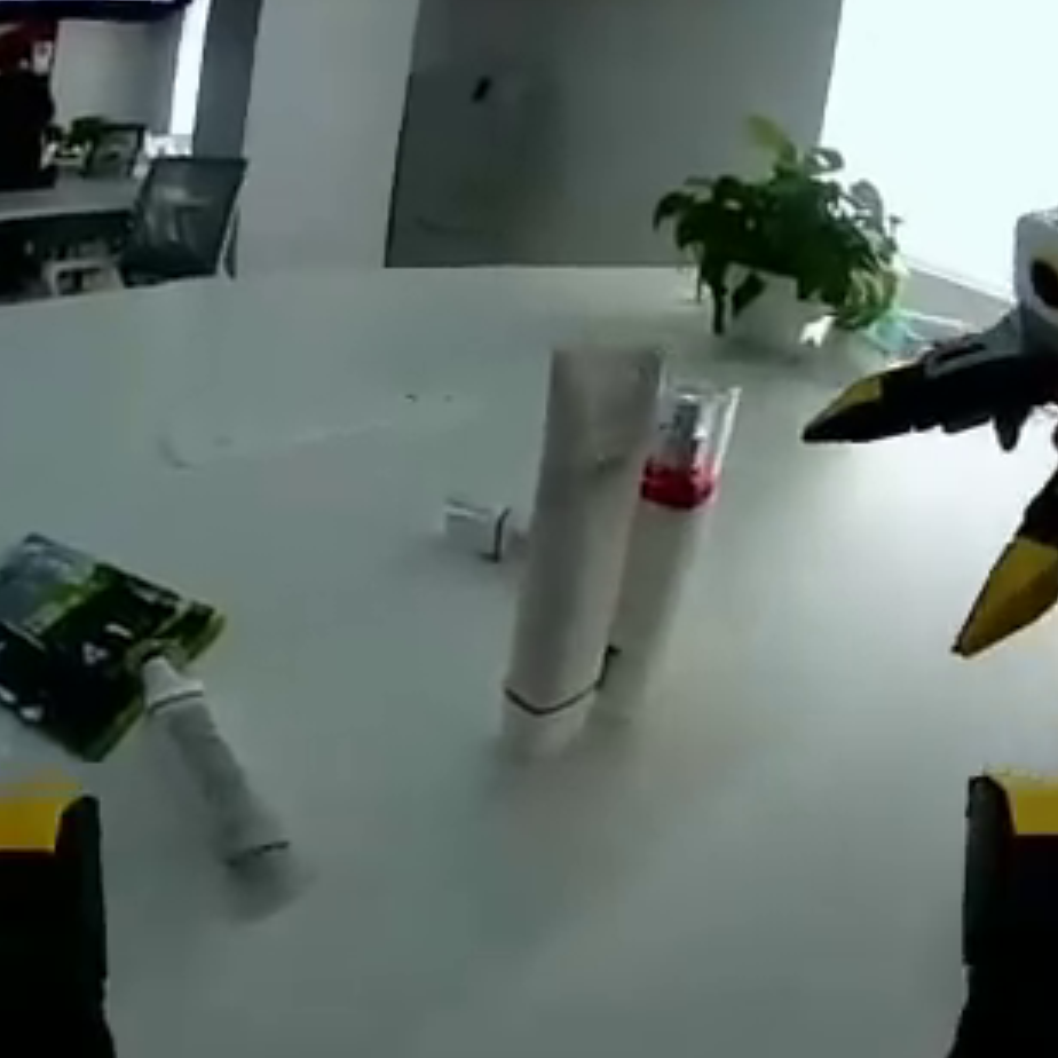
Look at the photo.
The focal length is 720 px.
If this photo were rotated 180 degrees, which side of the potted plant would the white tube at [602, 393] be on: right or left?
=> Right
Which direction, left or right, should a viewer glance to move from the white tube over to the potted plant in this picture?
=> Right
